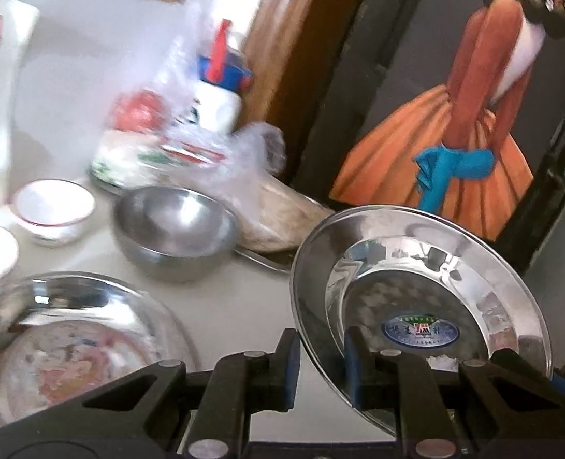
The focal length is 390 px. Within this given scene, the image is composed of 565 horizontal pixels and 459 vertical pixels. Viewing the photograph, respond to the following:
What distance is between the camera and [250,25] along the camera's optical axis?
53.0cm

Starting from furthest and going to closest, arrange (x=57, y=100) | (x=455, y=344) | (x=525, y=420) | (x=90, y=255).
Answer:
1. (x=57, y=100)
2. (x=90, y=255)
3. (x=455, y=344)
4. (x=525, y=420)

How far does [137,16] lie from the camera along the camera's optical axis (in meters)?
0.408

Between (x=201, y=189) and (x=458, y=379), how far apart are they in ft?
1.240

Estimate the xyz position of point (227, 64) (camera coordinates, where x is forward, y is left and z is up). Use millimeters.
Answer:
(492, 78, 224)

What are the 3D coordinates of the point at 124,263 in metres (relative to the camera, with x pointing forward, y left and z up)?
(0.348, 0.152, -0.031)

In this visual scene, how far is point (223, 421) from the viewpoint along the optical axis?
2.66 inches

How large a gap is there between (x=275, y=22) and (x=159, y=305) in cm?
43.7

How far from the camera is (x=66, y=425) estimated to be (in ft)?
0.198

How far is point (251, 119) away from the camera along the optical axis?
0.581m

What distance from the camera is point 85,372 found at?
0.226 metres

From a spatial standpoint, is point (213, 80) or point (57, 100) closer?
point (57, 100)

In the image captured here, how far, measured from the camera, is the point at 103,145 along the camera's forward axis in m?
0.421

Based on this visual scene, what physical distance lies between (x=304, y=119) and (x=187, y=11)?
0.351 meters

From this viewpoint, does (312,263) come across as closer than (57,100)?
Yes

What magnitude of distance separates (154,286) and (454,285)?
253 millimetres

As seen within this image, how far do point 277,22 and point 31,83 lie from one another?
0.350 metres

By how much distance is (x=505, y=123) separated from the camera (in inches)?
33.79

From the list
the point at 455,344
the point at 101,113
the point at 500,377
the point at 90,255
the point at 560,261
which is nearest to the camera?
the point at 500,377

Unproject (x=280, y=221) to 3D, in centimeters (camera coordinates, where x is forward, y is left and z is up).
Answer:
(42.1, 0.2, 0.8)

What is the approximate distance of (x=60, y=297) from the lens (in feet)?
0.820

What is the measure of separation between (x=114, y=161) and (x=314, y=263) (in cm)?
31.1

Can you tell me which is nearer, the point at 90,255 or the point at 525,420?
the point at 525,420
